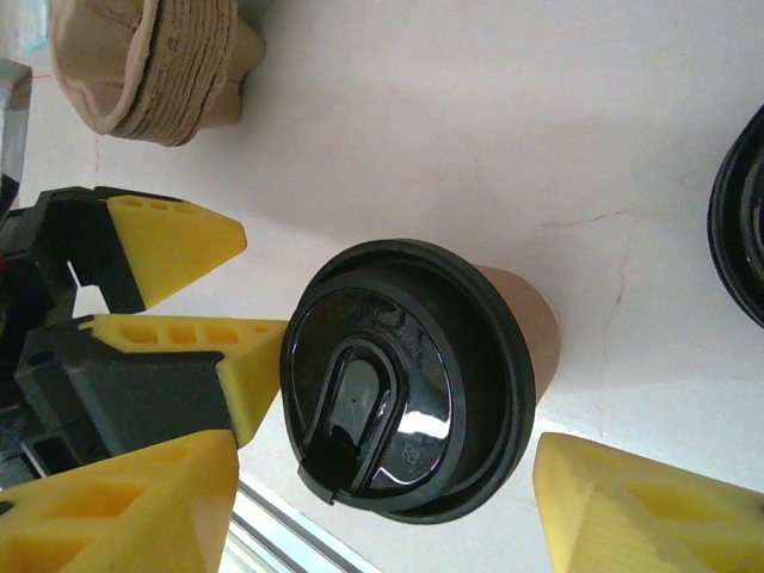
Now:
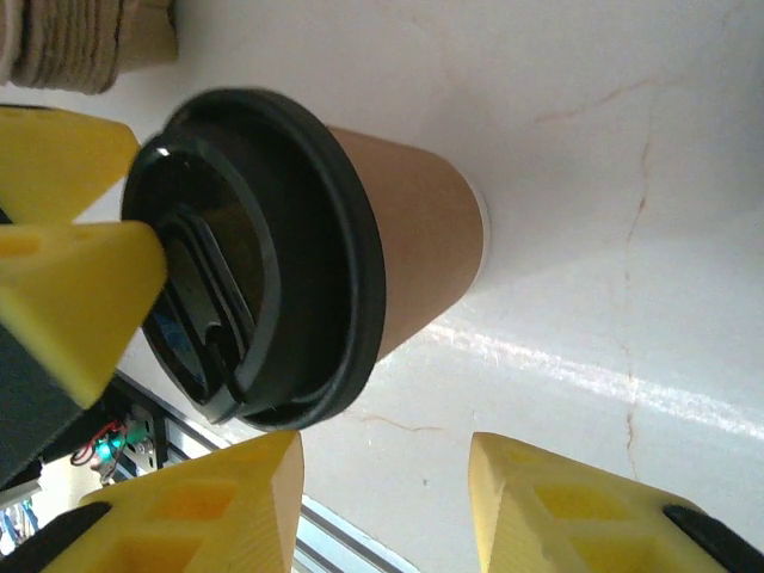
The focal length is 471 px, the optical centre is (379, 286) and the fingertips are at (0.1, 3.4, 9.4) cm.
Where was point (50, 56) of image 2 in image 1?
[149, 118]
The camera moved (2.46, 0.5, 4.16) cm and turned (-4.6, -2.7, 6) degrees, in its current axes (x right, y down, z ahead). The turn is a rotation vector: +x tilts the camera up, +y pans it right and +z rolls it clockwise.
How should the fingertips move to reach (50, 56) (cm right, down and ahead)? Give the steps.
Match in image 1: (149, 118)
Lens distortion: small
Corrected for the turn = (149, 118) rotated by (4.6, 2.7, -6) degrees = (151, 103)
Shift in x = 151 - 50 = 101 px
Pixels from centre = 151 - 379 = -228 px
Depth = (focal length * move right - pixels from centre * move ahead) / shift = (471 * 2.46 - (-228) * 4.16) / 101 = (1158.66 - (-948.48)) / 101 = 2107.14 / 101 = 20.9 cm
Right of the camera ~ -14.8 cm
Down from the camera ~ -10.3 cm
From the fingertips = (right, down, depth) - fingertips = (-14.8, -10.3, 20.9) - (0.1, 3.4, 9.4) = (-14.9, -13.7, 11.5) cm
Between the fingers? no
